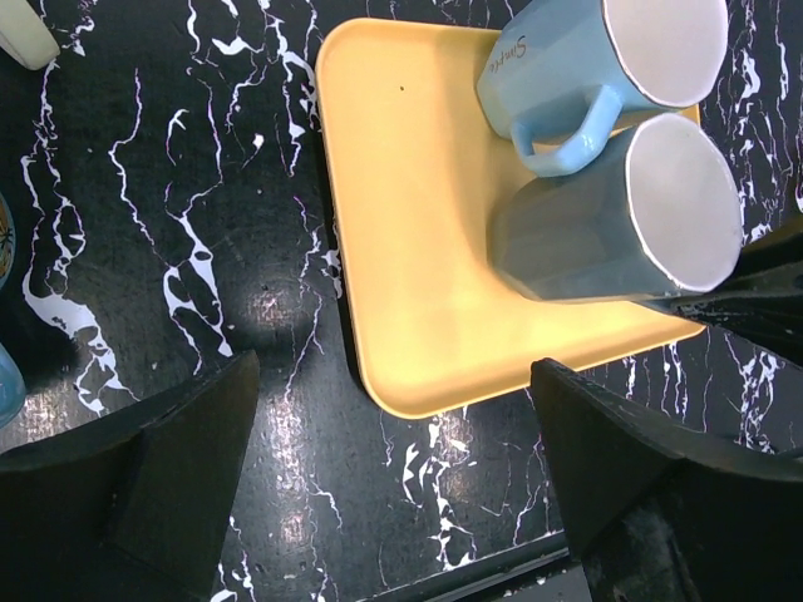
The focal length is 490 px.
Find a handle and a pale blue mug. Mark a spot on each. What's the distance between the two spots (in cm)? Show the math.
Handle: pixel (584, 147), depth ~ 21.4 cm
Pale blue mug: pixel (572, 65), depth ~ 22.1 cm
Offset in the image plane ~ 4.0 cm
Depth offset = 22.1 - 21.4 = 0.7 cm
Straight-line distance = sqrt(offset in the image plane**2 + depth offset**2) = sqrt(4.0**2 + 0.7**2) = 4.1 cm
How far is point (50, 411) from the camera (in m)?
0.21
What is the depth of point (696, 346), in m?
0.40
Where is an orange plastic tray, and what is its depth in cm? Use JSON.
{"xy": [447, 337], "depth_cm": 29.5}
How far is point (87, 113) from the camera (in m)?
0.22
